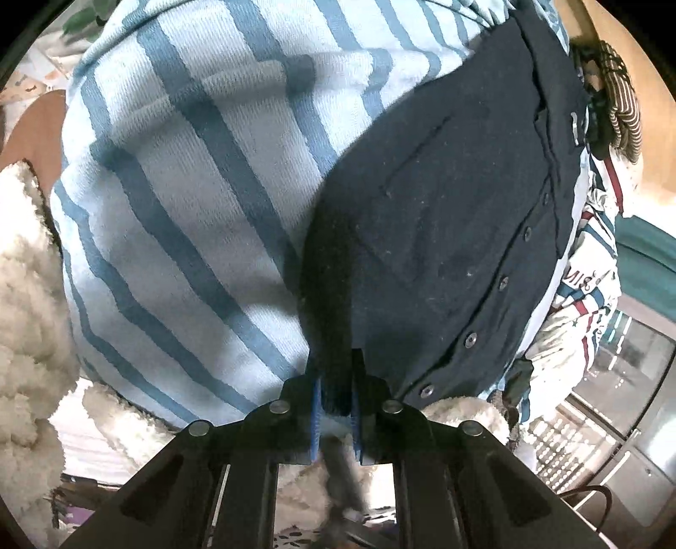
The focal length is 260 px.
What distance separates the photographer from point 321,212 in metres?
0.133

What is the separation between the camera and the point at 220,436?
0.065 m

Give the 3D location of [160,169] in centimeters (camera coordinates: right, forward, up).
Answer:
(-7.9, 8.9, 5.4)

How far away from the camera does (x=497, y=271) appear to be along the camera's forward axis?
258 millimetres

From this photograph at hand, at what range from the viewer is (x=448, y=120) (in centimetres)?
13.9

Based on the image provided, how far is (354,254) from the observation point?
15.0 cm

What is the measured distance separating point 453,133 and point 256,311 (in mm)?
177

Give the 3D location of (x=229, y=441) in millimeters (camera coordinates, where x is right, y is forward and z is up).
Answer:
(-32, 63, -46)

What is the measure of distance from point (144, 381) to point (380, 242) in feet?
0.588

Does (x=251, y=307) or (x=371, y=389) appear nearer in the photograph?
(x=371, y=389)

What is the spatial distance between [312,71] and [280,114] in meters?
0.029

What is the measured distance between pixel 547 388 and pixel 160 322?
0.926m

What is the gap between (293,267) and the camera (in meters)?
0.143

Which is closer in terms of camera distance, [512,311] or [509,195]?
[509,195]

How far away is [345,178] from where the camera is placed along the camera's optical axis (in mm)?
129

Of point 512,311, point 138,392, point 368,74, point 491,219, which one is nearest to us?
point 368,74

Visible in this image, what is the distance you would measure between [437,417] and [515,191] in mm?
283

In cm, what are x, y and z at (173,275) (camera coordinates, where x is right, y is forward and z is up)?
(-8.1, 11.4, 0.7)

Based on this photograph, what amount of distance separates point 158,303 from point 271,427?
0.094 m

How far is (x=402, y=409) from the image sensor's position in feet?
0.252

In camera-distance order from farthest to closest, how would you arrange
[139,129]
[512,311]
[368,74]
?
[512,311]
[368,74]
[139,129]

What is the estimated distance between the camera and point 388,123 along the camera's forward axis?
0.124 metres
